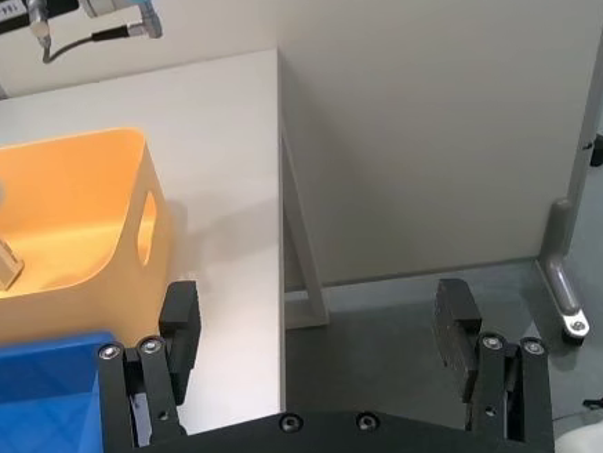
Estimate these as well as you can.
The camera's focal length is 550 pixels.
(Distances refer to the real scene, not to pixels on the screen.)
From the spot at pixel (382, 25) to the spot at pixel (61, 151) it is 0.545 m.
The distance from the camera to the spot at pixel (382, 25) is 0.839 m.
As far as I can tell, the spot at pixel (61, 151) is 0.489 m from the camera.
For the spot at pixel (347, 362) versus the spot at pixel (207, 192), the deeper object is the spot at pixel (347, 362).
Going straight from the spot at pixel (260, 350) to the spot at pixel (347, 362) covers 0.853 m.
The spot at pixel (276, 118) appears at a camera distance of 0.722 m.
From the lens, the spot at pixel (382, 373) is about 1.245 m away.
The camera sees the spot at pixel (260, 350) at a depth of 0.466 m.
